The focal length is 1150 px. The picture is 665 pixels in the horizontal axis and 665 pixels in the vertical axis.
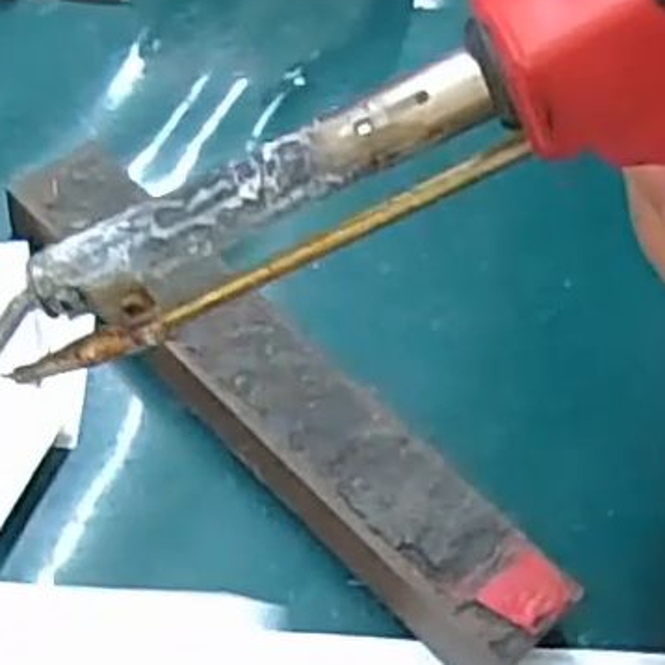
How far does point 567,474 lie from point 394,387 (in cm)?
5.3

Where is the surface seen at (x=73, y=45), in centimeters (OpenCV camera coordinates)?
(-8.8, -9.7, 39.4)

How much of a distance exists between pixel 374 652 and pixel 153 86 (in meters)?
0.21

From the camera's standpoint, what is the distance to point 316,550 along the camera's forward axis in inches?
11.51

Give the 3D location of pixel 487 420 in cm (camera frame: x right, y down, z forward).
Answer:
(4.3, 2.5, 32.6)

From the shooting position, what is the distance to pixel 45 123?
37.5 centimetres

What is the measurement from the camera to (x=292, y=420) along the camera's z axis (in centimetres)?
29.2

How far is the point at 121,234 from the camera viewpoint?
19.7 cm

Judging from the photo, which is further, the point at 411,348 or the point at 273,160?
the point at 411,348

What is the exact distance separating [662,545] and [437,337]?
0.08 meters

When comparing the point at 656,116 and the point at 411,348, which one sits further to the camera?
the point at 411,348

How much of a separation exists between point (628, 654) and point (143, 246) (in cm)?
16.5

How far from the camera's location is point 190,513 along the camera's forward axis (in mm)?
291

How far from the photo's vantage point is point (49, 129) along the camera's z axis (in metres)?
0.38

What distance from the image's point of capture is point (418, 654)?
0.907 ft

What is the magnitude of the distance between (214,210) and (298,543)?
0.12 meters

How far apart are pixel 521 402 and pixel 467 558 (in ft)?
0.22

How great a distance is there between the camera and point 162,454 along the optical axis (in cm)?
29.6

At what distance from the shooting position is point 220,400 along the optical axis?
293mm

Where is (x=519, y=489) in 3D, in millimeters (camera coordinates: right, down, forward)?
(49, 42, 313)
